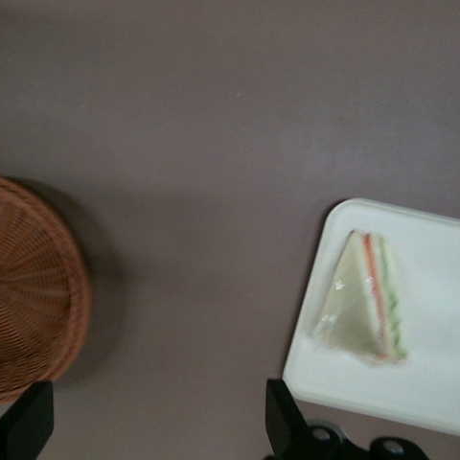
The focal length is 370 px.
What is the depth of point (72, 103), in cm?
44.1
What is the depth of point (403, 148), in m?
0.424
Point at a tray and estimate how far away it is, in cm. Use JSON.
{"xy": [452, 387], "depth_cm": 46.9}
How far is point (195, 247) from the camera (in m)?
0.462
